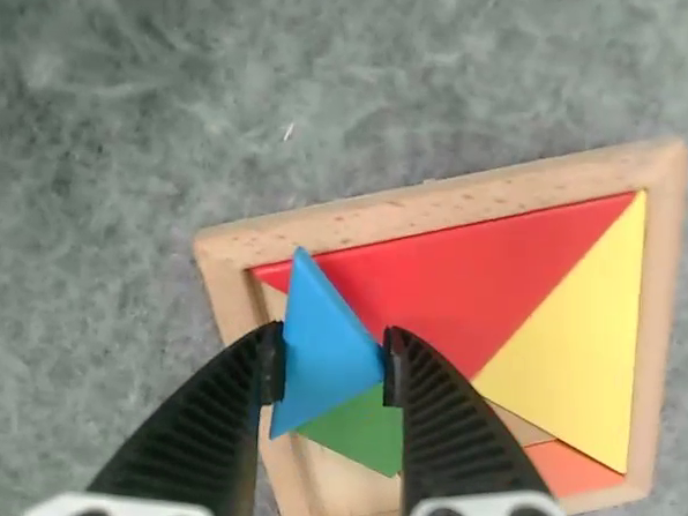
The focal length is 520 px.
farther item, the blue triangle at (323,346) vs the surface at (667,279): The surface at (667,279)
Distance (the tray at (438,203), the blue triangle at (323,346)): 0.05 m
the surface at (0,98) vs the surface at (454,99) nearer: The surface at (0,98)
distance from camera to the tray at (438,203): 0.14 m
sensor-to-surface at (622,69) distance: 0.16 m
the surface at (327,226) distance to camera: 0.14 m
